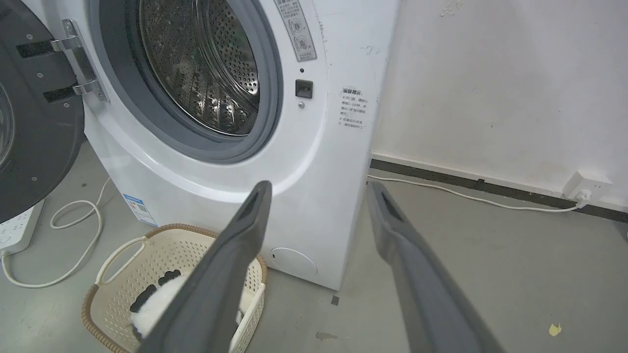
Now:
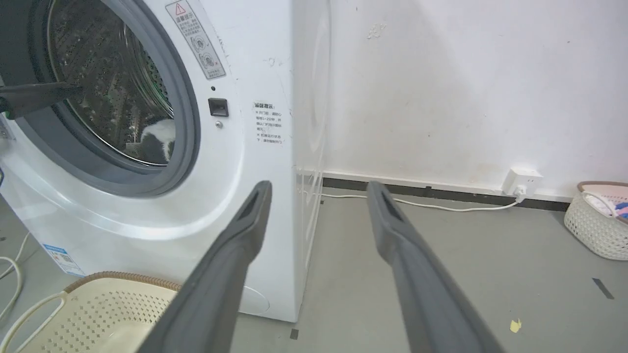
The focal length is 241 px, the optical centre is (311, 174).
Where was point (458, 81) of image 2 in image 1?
[537, 69]
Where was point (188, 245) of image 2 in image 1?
hidden
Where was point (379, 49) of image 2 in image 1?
[452, 28]
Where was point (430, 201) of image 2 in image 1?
[480, 194]
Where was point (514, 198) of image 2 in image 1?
[575, 202]
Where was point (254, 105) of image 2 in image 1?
[342, 90]
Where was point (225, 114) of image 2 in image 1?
[309, 96]
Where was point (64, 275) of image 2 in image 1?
[137, 222]
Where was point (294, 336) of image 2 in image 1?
[335, 302]
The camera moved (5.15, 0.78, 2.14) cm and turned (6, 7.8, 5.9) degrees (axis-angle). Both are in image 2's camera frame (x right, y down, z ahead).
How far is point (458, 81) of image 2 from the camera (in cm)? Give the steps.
Match in image 1: (537, 69)
Lens distortion: too large to triangulate
Depth ≈ 68.8 cm
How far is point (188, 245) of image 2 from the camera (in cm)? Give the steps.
Match in image 1: hidden, so can't triangulate
Depth ≈ 41.8 cm
